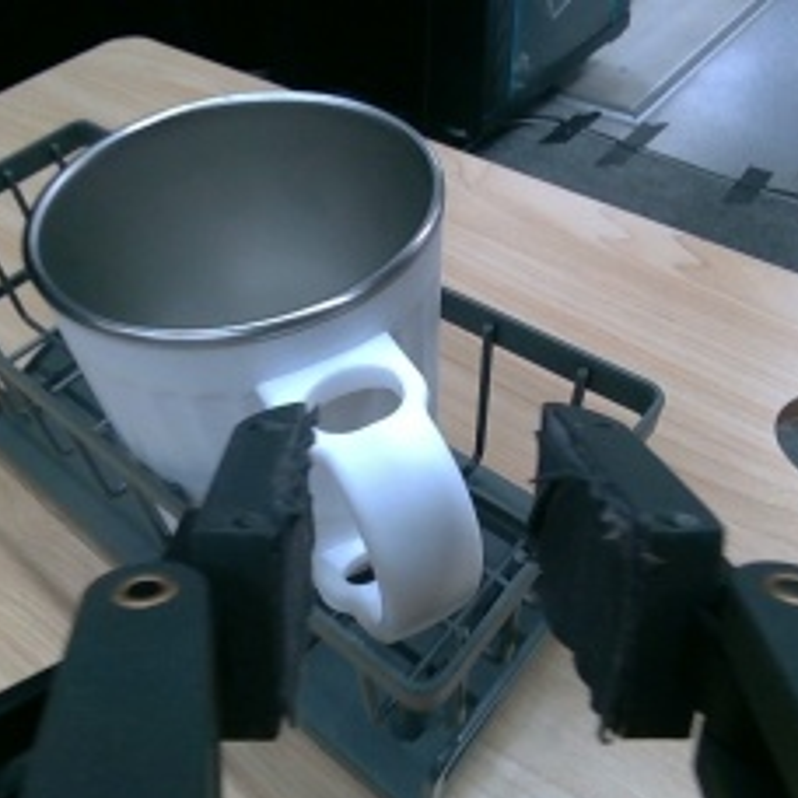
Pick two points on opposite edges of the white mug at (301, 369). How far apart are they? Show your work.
Real size: about 6.9 cm
Opposite edges: (97, 391), (435, 355)
Size in pixels = sqrt((435 - 97)^2 + (391 - 355)^2) = 340 px
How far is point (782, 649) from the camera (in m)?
0.060
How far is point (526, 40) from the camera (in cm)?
148.2
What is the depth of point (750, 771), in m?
0.066
